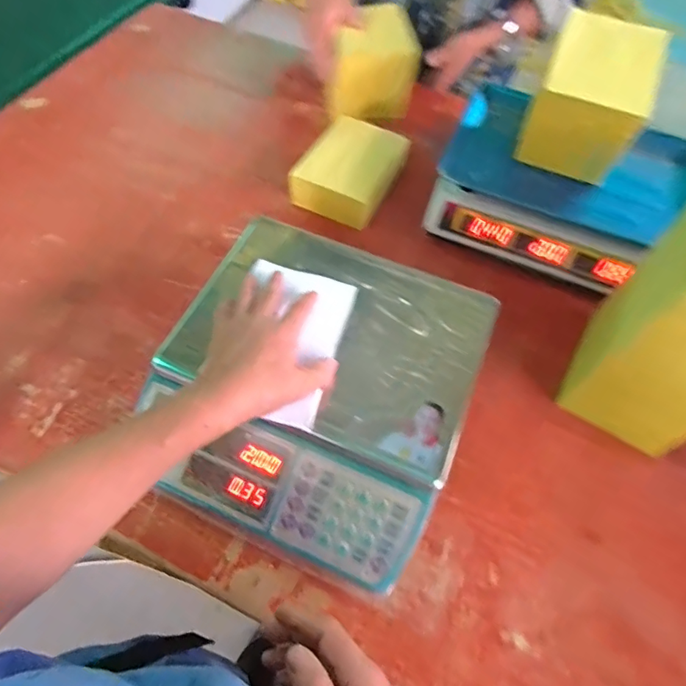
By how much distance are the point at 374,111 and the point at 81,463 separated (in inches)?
27.84

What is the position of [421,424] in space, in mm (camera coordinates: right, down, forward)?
(71, 75, 446)

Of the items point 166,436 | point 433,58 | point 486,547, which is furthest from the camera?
point 433,58

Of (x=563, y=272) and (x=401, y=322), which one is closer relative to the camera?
(x=401, y=322)

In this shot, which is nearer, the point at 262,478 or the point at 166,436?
the point at 166,436

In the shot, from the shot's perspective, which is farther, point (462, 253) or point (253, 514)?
point (462, 253)

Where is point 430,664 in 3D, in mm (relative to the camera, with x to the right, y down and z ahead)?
(77, 287, 429)

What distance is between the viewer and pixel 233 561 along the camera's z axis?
46.6 centimetres

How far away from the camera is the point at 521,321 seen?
644mm

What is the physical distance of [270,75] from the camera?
108.6cm

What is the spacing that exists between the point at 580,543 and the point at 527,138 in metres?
0.486

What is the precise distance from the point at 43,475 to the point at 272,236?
0.336 meters

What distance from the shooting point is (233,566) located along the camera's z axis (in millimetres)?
464

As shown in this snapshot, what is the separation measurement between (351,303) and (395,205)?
0.275 m

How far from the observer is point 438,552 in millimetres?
483

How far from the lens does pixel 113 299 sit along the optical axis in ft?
1.998

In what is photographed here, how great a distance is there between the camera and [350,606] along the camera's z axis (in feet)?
1.467

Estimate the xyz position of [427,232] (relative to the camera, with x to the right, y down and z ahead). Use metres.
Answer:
(0.119, -0.156, 0.697)

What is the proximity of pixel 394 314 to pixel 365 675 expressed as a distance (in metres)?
0.325

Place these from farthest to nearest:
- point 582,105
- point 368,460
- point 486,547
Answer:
point 582,105, point 486,547, point 368,460

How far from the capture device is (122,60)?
34.13 inches

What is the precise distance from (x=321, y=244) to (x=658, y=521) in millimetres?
468

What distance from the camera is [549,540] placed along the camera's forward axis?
1.631ft
